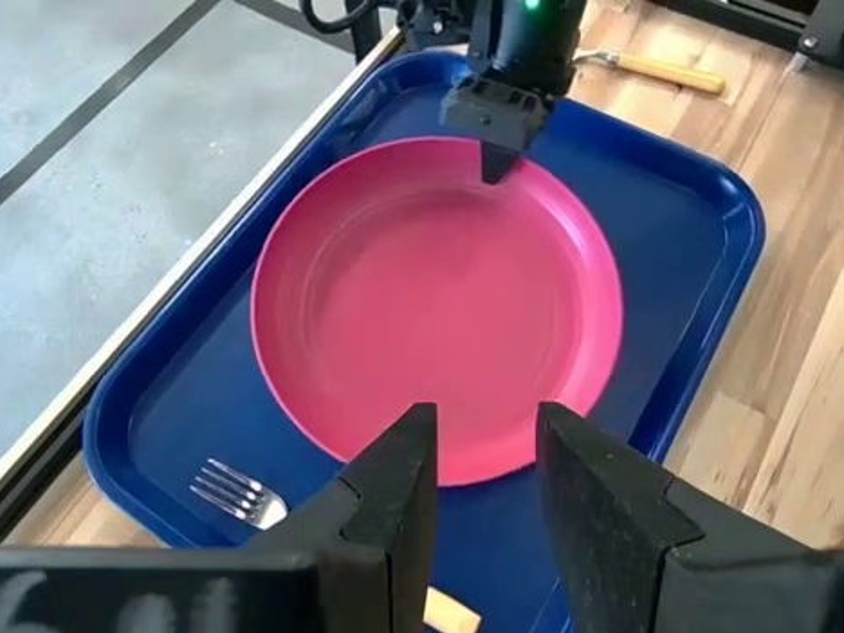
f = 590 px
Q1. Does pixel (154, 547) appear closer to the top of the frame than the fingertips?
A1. no

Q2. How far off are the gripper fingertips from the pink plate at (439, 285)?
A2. about 13.1 in

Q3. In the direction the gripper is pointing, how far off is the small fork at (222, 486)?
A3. about 9.4 in

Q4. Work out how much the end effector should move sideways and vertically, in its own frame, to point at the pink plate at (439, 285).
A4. 0.5 in to the left and 2.5 in down

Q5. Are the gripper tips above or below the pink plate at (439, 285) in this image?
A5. below

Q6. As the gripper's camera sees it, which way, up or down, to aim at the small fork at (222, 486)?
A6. down

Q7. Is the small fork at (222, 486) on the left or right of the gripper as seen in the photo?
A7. left

